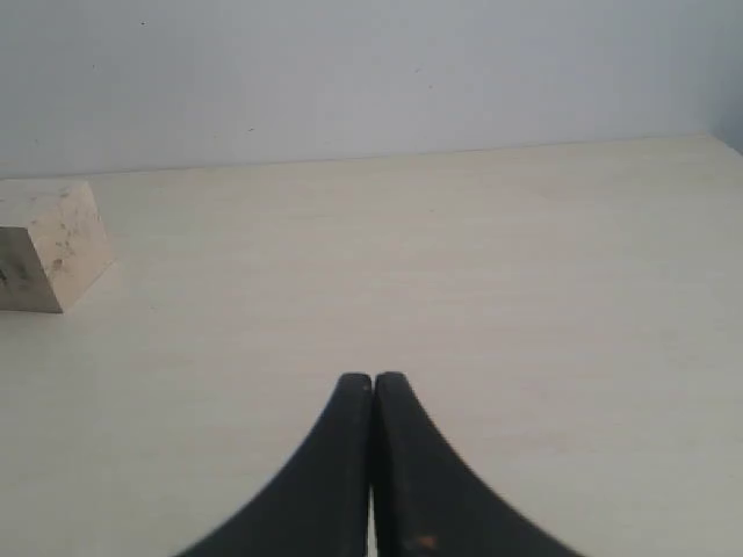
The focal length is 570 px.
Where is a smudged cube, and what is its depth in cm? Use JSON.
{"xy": [50, 246], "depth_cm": 43.4}
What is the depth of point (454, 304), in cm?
43.8
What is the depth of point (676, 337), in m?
0.398
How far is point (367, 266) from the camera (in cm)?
48.7
